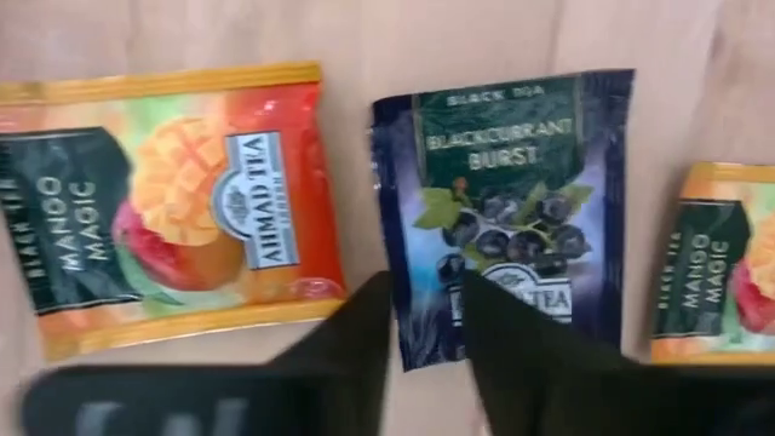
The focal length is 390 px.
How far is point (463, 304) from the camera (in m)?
0.10
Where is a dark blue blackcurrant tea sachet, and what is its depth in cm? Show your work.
Position in the image: (499, 155)
Opposite edges: (384, 234), (622, 206)
Size in the image = √((622 − 384)² + (234 − 206)²) = 240 px
Actual size ≈ 6.2 cm
Distance = focal length × actual size ÷ size in the image = 390 × 6.2 ÷ 240 = 10.1 cm
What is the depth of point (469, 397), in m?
0.11
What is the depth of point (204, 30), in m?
0.09
